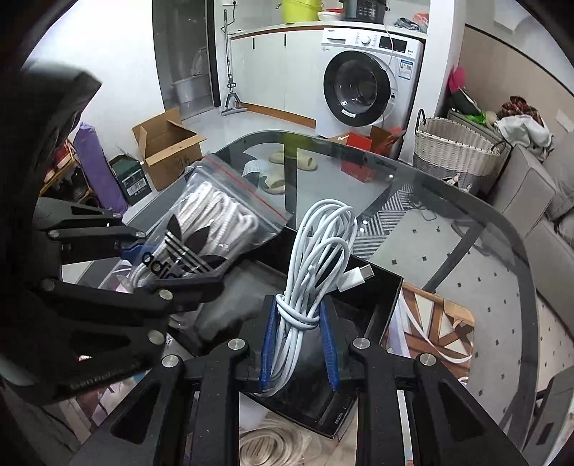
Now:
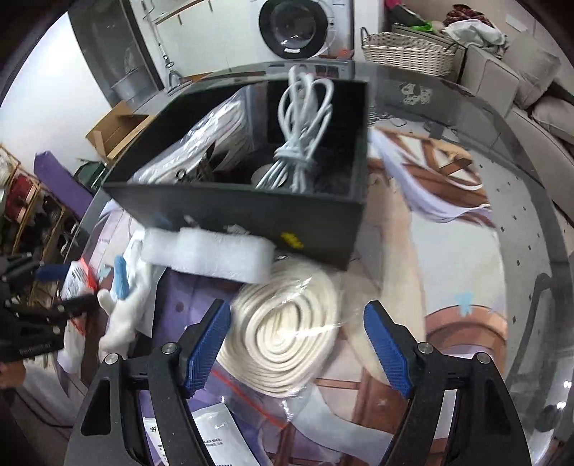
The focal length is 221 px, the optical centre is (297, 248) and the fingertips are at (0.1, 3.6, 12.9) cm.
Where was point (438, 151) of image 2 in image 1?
[445, 317]
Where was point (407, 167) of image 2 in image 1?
[408, 337]
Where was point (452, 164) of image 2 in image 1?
[452, 333]
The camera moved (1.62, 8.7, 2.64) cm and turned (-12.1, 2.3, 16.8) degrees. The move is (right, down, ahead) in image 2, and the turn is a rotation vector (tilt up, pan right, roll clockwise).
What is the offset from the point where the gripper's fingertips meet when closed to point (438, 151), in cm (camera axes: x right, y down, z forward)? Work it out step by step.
Match in image 1: (445, 317)
Lens distortion: too large to triangulate
Depth ≈ 18.0 cm
Right of the camera ≈ 14.8 cm
Down from the camera ≈ -10.2 cm
From the fingertips = (right, down, depth) - fingertips = (14.8, -10.2, 18.0) - (0.1, 3.6, 12.9) = (14.7, -13.8, 5.1) cm
Between the fingers? no
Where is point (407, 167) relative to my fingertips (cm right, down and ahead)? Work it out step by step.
Match in image 1: (408, 337)
Lens distortion: too large to triangulate
Depth ≈ 17.3 cm
Right of the camera ≈ 10.0 cm
Down from the camera ≈ -7.4 cm
From the fingertips = (right, down, depth) - fingertips = (10.0, -7.4, 17.3) - (0.1, 3.6, 12.9) = (9.9, -11.0, 4.4) cm
Between the fingers? no
